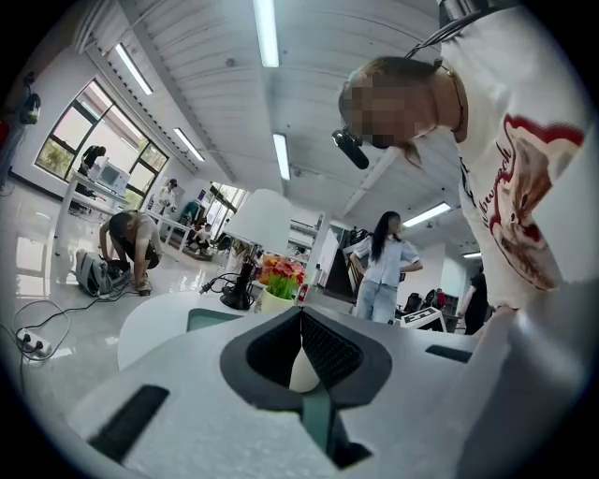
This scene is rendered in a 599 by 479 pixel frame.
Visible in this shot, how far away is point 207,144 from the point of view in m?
2.74

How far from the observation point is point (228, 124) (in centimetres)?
216.2

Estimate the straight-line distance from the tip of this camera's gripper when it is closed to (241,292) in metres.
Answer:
0.34

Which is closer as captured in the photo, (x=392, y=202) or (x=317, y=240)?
(x=392, y=202)

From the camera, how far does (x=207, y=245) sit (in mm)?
3989

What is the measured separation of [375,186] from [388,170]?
21.48 inches

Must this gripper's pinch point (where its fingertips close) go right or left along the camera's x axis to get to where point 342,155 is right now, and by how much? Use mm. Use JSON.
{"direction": "right", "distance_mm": 765}

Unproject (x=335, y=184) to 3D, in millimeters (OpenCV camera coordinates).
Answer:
(859, -1268, 3114)

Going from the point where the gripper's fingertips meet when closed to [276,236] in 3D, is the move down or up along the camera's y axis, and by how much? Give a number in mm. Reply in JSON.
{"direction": "up", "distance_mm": 61}

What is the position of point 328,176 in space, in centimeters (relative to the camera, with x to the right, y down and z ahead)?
(64.6, -134.0, 282.9)

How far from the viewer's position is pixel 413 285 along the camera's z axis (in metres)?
3.78

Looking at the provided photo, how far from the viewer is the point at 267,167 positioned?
3300 millimetres

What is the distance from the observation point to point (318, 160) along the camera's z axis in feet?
8.38

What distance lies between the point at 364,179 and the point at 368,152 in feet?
2.29

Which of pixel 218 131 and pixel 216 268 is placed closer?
pixel 218 131

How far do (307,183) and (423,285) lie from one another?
4646 mm

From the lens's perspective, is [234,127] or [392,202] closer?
[234,127]

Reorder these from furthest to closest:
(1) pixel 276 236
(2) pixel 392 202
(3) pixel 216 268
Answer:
(3) pixel 216 268, (2) pixel 392 202, (1) pixel 276 236

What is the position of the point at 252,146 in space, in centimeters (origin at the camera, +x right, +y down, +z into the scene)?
(-100.9, -201.9, 266.8)

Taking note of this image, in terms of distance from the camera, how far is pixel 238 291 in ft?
1.25

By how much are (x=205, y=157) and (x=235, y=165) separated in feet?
3.37

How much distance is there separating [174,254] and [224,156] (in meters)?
2.93

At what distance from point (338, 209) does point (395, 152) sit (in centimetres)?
260.1

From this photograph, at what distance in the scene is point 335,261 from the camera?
5906 millimetres

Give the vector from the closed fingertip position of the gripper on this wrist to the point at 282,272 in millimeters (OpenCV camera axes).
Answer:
(-55, 43, 282)

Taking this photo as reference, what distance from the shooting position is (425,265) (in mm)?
3620

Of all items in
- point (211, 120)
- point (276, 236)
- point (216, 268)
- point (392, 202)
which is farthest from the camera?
point (216, 268)
